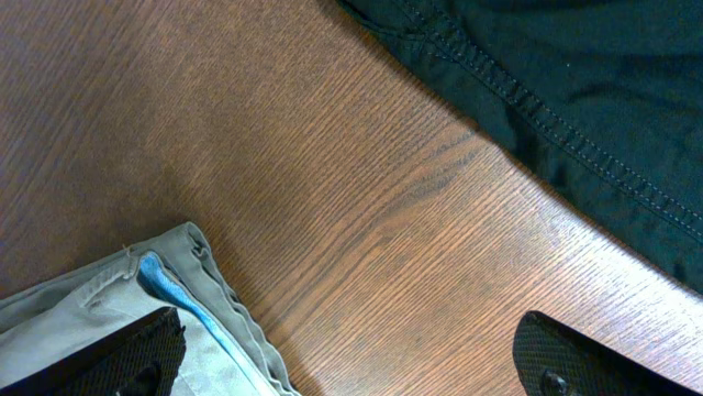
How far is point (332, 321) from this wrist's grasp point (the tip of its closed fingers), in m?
0.12

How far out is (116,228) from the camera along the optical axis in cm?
22.1

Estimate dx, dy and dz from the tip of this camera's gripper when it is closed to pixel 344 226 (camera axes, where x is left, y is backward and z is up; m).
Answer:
(0.002, -0.106, 0.018)

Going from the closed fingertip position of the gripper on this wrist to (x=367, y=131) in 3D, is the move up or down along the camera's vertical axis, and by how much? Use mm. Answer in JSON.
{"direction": "up", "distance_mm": 69}

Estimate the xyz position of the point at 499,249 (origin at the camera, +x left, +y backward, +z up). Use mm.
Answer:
(-81, -192, -28)

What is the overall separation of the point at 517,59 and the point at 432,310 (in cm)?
14.0

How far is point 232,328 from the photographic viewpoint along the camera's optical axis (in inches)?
8.00

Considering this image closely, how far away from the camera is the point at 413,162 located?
189 mm

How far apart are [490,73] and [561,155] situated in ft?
0.18

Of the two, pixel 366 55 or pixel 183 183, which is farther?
pixel 183 183

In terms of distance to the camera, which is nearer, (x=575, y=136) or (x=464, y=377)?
(x=575, y=136)

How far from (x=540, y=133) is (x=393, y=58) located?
0.272 ft

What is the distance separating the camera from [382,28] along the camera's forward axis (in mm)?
177

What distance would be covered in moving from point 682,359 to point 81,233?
357mm

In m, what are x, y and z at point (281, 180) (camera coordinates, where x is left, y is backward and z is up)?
(0.037, -0.201, 0.009)

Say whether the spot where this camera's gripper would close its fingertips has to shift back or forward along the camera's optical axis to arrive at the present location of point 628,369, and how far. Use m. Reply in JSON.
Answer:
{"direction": "back", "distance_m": 0.032}

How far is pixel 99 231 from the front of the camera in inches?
8.80

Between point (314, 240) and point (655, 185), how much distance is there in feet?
0.58

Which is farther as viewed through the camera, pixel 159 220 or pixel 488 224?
pixel 159 220

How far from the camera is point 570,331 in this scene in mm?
78

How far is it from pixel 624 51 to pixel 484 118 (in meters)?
0.07

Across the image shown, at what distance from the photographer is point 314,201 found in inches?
7.91

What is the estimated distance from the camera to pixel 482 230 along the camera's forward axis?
0.627ft

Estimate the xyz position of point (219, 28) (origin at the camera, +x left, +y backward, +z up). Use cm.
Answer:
(6.9, -19.0, 9.1)

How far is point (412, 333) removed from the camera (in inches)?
8.16
